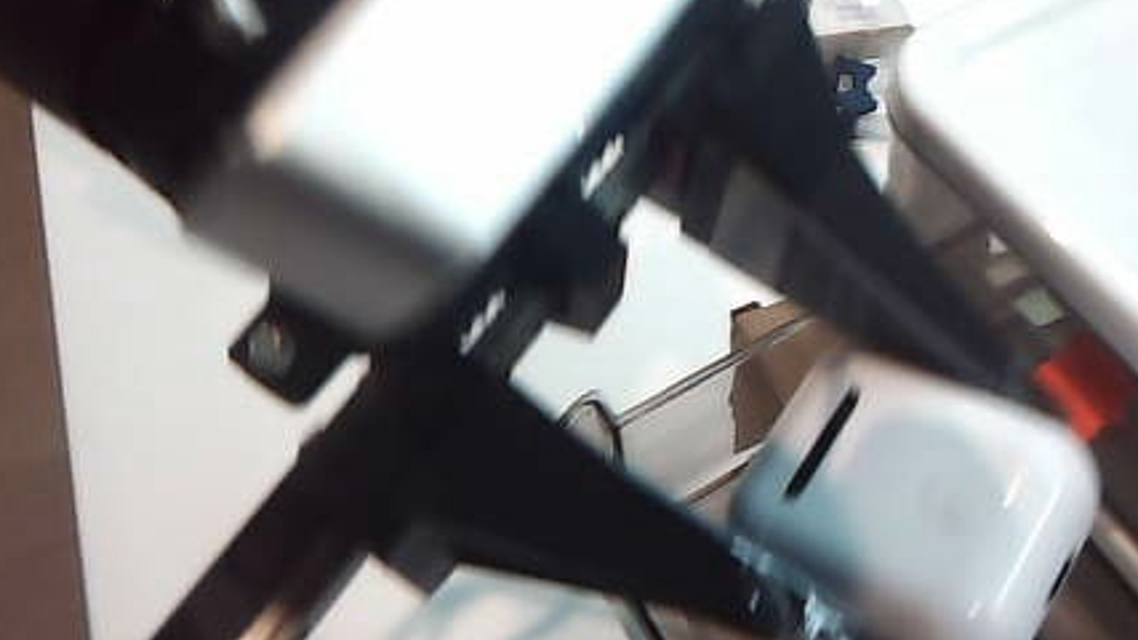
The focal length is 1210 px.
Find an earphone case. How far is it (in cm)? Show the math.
Position in the image: (923, 518)
Opposite edges: (846, 625), (985, 395)
Size in pixels = √((985 − 846)² + (625 − 395)²) = 269 px
Physical size ≈ 4.0 cm
Depth = focal length × physical size ÷ size in pixels = 1210 × 4.0 ÷ 269 = 18.0 cm
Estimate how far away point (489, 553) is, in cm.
16.9
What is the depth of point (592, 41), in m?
0.114
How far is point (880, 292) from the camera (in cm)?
18.1
